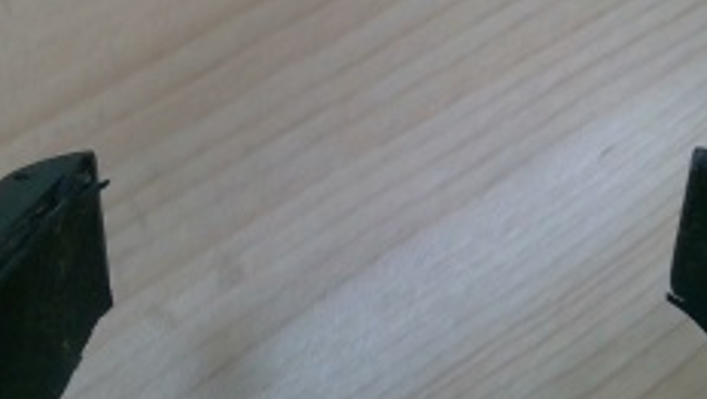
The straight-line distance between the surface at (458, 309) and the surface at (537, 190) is 32mm.
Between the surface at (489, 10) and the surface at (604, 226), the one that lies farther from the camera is the surface at (489, 10).
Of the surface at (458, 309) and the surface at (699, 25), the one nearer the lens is the surface at (458, 309).
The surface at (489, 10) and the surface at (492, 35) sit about 8mm from each other.
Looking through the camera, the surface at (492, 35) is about 162mm away.
